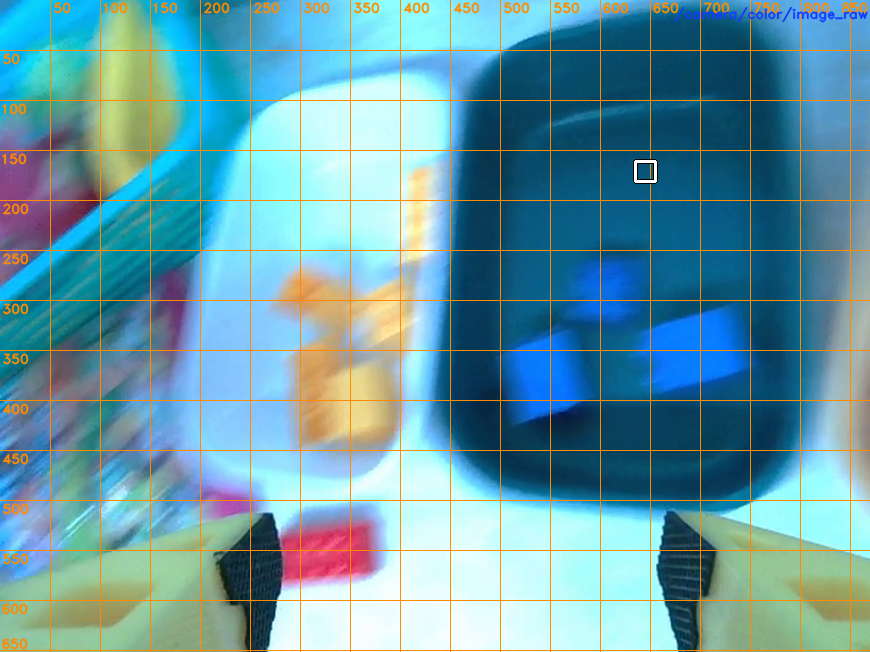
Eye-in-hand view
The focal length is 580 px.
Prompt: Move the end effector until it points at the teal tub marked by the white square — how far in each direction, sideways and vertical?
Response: 10.4 cm to the right, 0.6 cm up.

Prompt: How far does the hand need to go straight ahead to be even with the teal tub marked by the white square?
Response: 27.4 cm.

